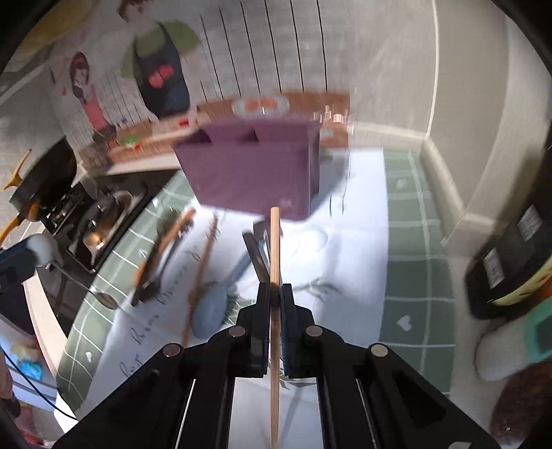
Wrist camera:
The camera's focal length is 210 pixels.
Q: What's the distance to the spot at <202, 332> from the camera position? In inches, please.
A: 7.5 in.
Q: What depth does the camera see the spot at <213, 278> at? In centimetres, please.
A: 23.8 cm.
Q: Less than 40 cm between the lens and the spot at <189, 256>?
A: Yes.
